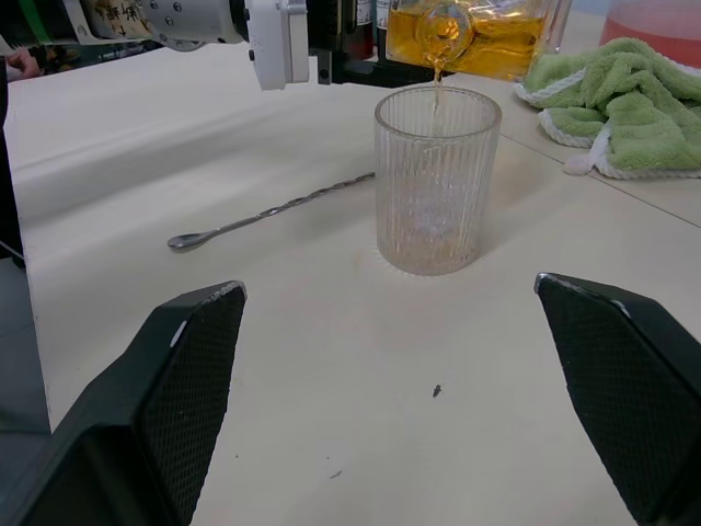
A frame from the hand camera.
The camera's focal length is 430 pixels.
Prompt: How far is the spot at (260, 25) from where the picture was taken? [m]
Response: 0.23 metres

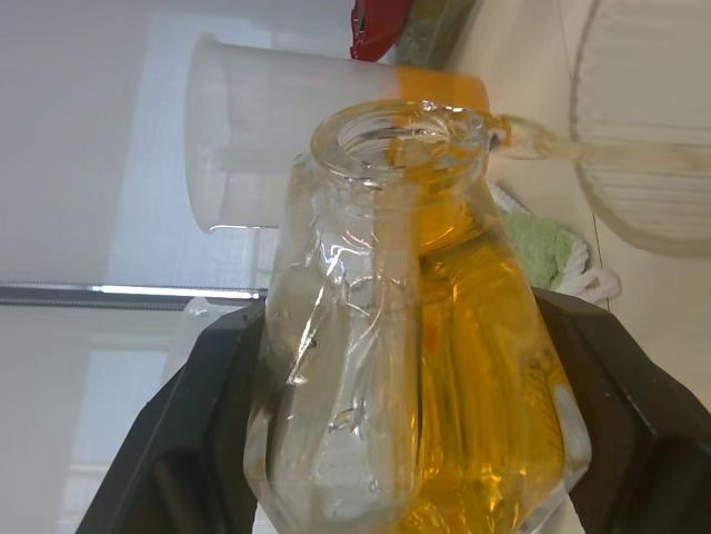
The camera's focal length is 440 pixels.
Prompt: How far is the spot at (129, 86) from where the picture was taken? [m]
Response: 0.79 metres

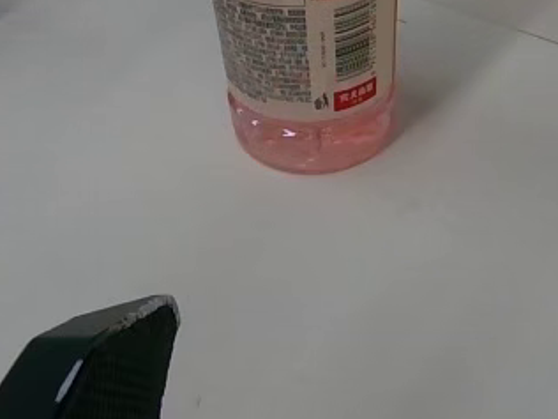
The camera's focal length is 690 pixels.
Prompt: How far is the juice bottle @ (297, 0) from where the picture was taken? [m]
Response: 0.21 metres

